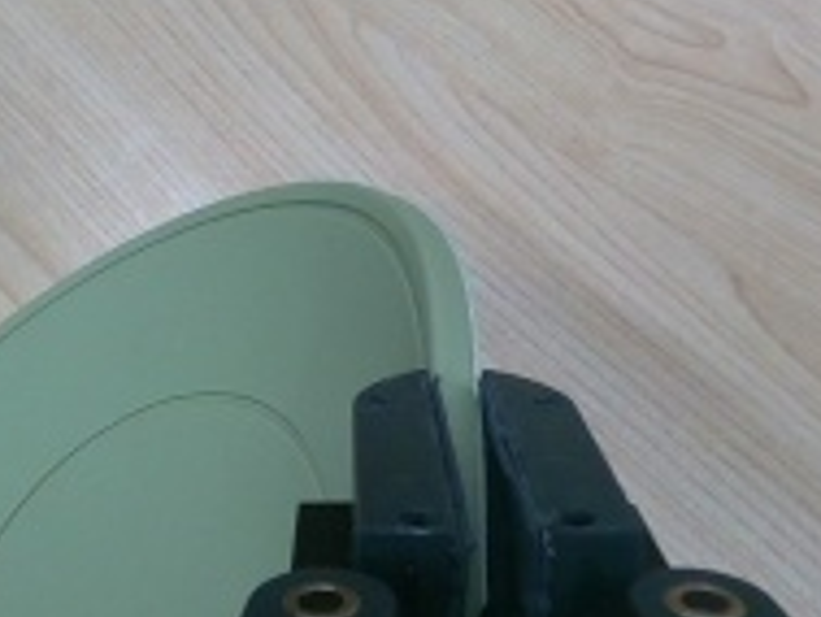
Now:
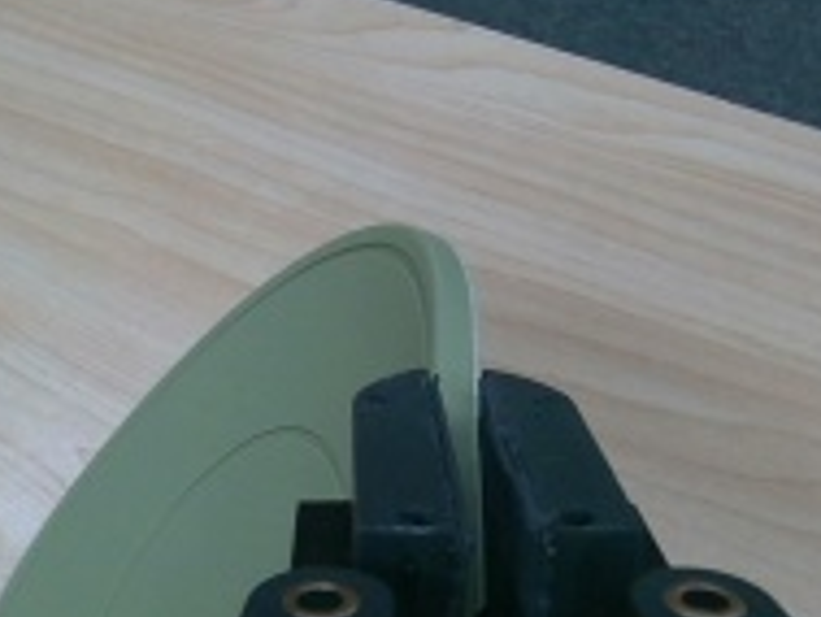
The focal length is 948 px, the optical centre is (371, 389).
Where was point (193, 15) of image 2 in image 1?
out of view
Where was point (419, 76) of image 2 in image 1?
out of view
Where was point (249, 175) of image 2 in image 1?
out of view
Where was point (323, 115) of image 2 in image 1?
out of view
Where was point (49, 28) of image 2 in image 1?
out of view
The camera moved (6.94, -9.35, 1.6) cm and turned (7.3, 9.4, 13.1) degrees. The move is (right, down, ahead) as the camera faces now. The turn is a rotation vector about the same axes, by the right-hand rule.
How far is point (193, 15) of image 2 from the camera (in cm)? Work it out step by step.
Match in image 1: out of view, so can't triangulate
Depth by eye ≈ 32.7 cm
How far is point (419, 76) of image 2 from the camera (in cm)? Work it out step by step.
Match in image 1: out of view, so can't triangulate
Depth by eye ≈ 30.4 cm
